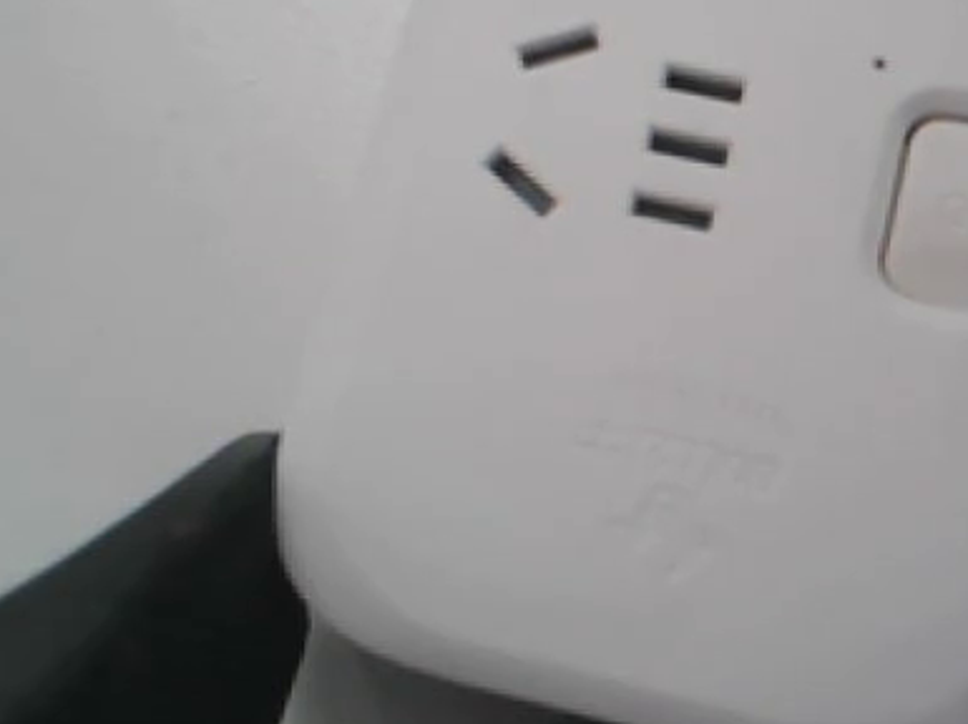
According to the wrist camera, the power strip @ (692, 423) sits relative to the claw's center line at 0.020 m up.
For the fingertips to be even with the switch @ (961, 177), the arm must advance 0.008 m.
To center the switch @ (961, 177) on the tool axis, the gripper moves 0.025 m right and 0.037 m up.
